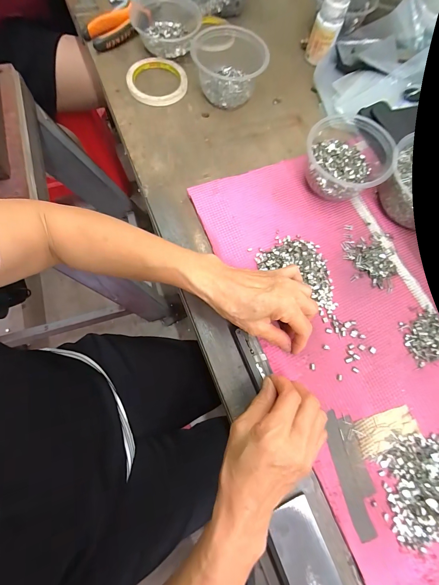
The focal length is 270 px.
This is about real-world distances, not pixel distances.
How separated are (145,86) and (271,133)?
0.753ft

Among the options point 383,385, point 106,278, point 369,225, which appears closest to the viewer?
point 383,385

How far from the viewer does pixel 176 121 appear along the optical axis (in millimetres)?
432

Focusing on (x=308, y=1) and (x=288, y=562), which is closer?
(x=288, y=562)

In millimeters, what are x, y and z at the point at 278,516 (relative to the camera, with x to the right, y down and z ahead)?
(62, 235, 278)

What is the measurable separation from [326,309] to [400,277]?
0.386ft

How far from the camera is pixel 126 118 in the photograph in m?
0.420

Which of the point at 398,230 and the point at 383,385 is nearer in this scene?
the point at 383,385

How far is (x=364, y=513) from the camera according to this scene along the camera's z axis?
0.916 ft

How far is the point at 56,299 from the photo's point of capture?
1044mm

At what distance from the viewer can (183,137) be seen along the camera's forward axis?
0.423 m

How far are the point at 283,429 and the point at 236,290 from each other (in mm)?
132

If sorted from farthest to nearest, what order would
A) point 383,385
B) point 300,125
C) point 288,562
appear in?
point 300,125
point 383,385
point 288,562

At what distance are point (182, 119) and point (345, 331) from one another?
1.340 ft

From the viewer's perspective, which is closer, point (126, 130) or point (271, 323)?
point (271, 323)

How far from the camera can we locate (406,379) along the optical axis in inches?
12.79

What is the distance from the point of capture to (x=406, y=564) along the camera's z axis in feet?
0.877

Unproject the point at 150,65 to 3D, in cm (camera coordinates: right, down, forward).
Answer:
(-11.7, -38.7, 45.1)

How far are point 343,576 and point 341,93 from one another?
66.6 cm

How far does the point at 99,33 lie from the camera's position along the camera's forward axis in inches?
17.93

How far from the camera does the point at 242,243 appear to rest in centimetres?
36.4

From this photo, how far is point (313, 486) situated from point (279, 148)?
47.1 cm

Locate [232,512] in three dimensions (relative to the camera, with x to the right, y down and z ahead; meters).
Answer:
(0.011, 0.180, 0.217)
